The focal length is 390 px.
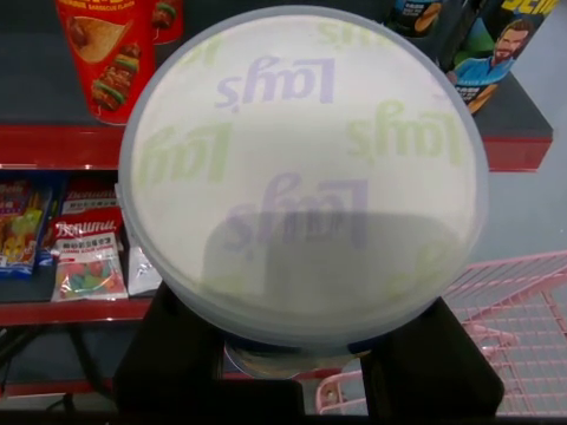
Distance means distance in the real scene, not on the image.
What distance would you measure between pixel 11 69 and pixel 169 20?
0.166m

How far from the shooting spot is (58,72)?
0.371 m

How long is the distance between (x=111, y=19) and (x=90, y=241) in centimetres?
50.7

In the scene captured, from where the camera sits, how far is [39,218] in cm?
69.1

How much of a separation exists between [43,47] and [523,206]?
1.799 m

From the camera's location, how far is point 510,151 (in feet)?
1.454

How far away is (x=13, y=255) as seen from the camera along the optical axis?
2.111 ft

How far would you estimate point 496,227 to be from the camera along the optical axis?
5.259 feet

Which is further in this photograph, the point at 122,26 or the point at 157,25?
the point at 157,25

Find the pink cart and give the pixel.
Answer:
(555, 319)

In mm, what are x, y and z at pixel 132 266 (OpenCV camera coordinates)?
(-272, 98, 681)

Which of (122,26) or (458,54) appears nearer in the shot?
(122,26)

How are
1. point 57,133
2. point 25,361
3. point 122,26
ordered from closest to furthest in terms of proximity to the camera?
point 122,26 < point 57,133 < point 25,361

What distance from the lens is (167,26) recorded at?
0.409 meters

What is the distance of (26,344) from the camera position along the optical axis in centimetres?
94.9

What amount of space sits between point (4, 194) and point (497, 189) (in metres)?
1.756

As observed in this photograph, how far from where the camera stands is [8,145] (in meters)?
0.327

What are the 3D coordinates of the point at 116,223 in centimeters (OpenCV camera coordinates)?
(-30.7, 2.2, 69.2)
